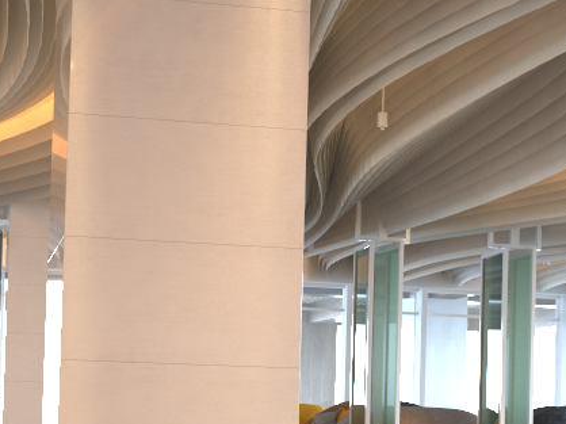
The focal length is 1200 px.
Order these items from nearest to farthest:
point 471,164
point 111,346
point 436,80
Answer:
point 111,346
point 436,80
point 471,164

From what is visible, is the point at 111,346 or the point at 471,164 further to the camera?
the point at 471,164

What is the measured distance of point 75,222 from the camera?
19.8 ft

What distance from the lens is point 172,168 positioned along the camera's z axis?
6216 millimetres

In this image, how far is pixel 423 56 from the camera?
8.82 metres

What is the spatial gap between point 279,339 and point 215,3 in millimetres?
1773

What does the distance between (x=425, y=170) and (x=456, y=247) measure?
4.76 meters

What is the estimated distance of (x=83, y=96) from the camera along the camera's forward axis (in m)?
6.15

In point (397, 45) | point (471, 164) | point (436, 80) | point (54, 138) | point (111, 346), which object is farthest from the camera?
point (471, 164)

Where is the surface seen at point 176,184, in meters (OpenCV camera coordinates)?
(-0.55, -0.14, 6.21)

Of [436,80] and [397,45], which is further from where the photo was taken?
[436,80]

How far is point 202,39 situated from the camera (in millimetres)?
6359

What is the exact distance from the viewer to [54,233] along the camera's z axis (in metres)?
6.73

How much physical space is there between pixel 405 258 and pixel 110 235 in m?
15.4

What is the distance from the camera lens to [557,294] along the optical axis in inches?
995

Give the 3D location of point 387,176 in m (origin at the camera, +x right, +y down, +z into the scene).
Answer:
(1.29, -0.42, 15.29)

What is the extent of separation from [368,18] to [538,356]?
17.7 meters

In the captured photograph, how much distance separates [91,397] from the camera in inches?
234

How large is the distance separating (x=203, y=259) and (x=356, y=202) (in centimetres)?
1108

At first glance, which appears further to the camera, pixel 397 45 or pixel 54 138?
pixel 397 45

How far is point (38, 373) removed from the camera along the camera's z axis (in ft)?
49.9

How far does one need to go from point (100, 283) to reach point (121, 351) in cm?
36

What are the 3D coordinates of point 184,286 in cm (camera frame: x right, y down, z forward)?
(-50, 38, 614)
